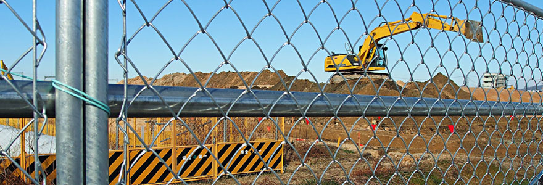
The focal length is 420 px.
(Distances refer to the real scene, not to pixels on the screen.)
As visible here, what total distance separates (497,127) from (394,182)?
16.2 feet

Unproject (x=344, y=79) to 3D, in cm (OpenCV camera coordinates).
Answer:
(25, -4, 143)

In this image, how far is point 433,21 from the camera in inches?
246

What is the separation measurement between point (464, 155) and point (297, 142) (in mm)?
4630

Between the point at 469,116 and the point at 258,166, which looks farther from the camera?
the point at 258,166

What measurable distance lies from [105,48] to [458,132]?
58.9 ft

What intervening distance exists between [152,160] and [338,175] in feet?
12.2

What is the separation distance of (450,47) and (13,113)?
5.20ft

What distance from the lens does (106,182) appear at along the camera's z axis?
918 millimetres

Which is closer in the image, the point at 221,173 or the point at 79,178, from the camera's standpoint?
the point at 79,178

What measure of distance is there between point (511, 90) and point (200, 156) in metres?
6.02

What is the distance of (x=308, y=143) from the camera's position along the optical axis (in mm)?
13242

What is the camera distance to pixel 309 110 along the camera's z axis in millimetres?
1299

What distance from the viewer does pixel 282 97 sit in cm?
124

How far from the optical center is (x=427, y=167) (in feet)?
30.1

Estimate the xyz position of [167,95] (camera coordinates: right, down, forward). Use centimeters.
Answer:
(-25, 1, 103)

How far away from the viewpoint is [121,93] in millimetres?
962

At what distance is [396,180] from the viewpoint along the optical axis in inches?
273

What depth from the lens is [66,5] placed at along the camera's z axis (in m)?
0.85

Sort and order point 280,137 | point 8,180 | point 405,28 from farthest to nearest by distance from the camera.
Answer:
1. point 280,137
2. point 405,28
3. point 8,180

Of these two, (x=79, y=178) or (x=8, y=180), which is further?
(x=8, y=180)

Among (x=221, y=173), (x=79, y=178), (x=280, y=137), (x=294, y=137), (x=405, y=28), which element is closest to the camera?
(x=79, y=178)

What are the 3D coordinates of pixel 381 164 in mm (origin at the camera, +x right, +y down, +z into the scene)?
(2494, 1651, 9625)
